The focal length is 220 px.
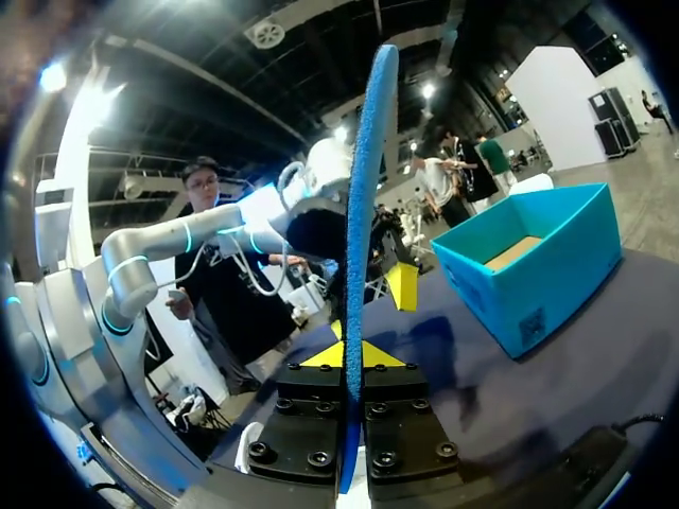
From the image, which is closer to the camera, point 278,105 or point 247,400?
point 247,400

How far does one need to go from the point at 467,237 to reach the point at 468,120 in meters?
7.307

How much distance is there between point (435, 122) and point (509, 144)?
8.332ft

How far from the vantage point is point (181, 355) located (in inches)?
81.68

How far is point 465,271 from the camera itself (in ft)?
1.070

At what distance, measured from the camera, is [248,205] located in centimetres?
178.8

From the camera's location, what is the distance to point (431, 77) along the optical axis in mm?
4731

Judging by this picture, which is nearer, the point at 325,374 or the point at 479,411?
the point at 325,374

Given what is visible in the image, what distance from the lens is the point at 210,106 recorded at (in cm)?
309.2

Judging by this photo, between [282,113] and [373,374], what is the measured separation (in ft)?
20.050

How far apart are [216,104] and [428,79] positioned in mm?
5767

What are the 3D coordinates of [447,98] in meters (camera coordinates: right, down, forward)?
(3.086, -5.418, 5.498)

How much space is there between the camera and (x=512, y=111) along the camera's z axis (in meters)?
4.045

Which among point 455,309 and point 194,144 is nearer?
point 455,309

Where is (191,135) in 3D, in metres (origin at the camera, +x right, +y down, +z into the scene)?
(-3.688, -2.848, 3.445)

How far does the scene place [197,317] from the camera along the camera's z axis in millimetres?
2486

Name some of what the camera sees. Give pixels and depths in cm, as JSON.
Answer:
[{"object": "insole", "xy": [366, 212], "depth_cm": 7.3}]

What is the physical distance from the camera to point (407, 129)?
20.329ft
